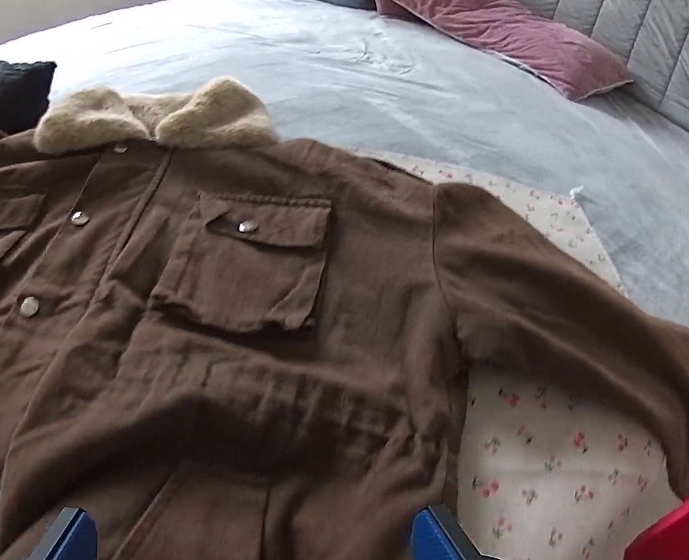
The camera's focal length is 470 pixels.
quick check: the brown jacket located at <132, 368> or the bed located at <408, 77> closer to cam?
the brown jacket
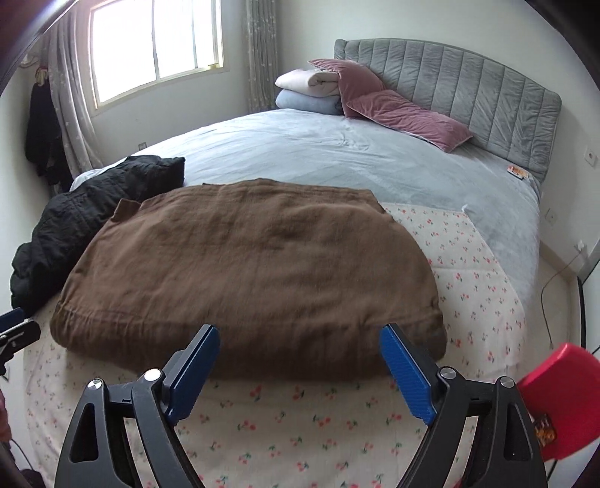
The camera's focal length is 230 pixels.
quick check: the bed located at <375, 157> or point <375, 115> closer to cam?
the bed located at <375, 157>
